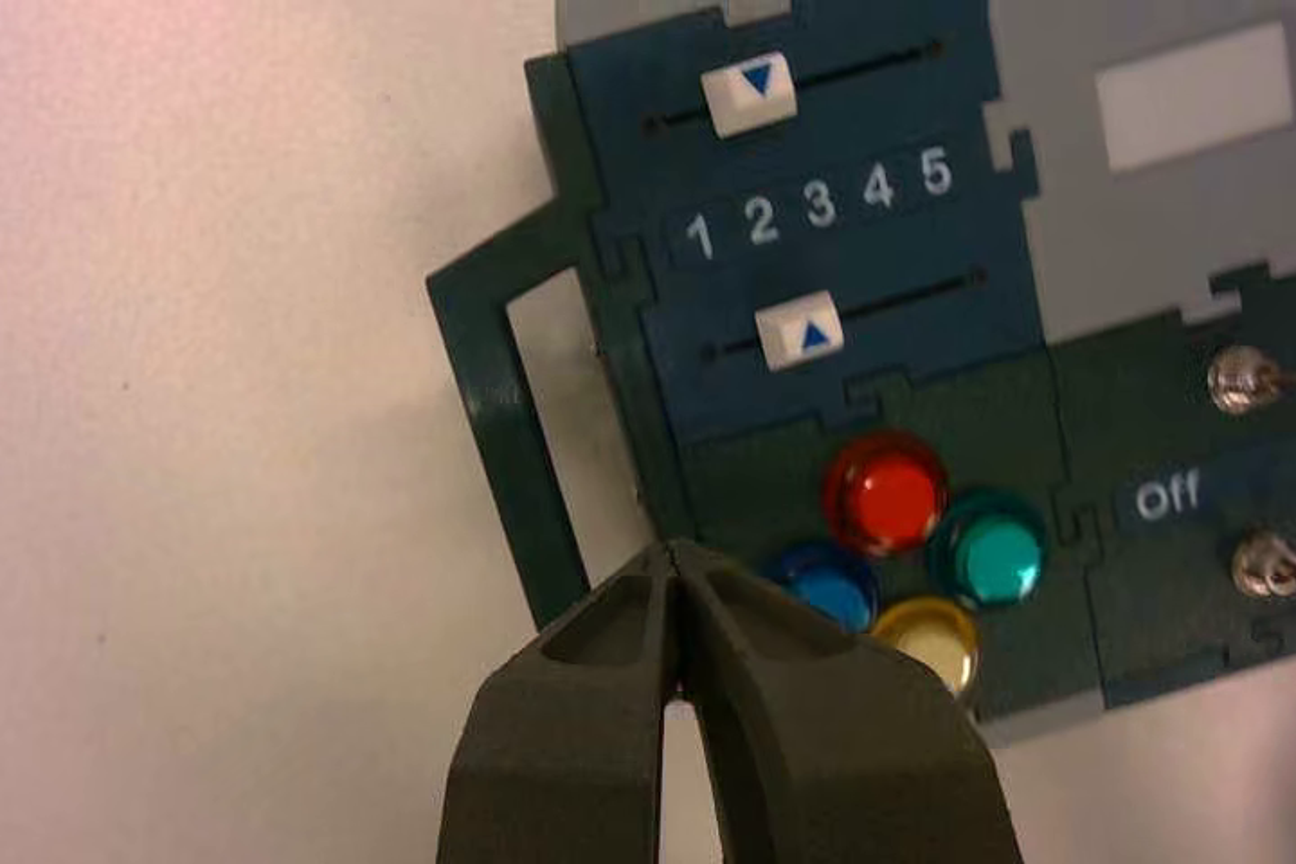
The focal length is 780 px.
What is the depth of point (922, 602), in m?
0.21
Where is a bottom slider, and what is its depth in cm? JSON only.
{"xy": [801, 333], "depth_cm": 17.8}
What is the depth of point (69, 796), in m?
0.29
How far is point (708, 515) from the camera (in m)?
0.20
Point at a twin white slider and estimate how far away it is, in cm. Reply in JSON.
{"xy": [749, 94], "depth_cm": 16.8}
